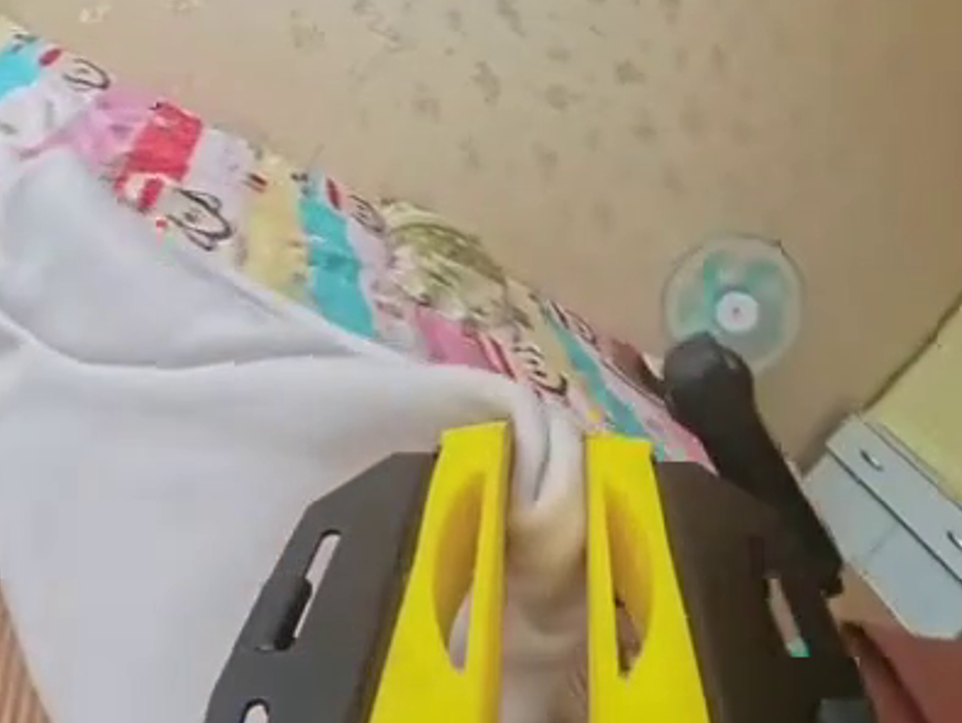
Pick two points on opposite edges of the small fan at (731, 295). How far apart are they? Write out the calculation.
Physical size ≈ 37.2 cm
Endpoints: (672, 274), (798, 319)
Size in the image = √((798 - 672)² + (319 - 274)²) = 134 px
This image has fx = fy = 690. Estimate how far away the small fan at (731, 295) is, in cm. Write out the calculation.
Depth = focal length · physical size / size in the image = 690 · 37.2 / 134 = 191.6 cm
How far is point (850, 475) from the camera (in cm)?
258.6
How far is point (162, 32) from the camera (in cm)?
123.2
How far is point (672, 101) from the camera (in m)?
1.741
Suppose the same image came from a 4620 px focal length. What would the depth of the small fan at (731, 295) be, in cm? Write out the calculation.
Depth = focal length · physical size / size in the image = 4620 · 37.2 / 134 = 1282.6 cm
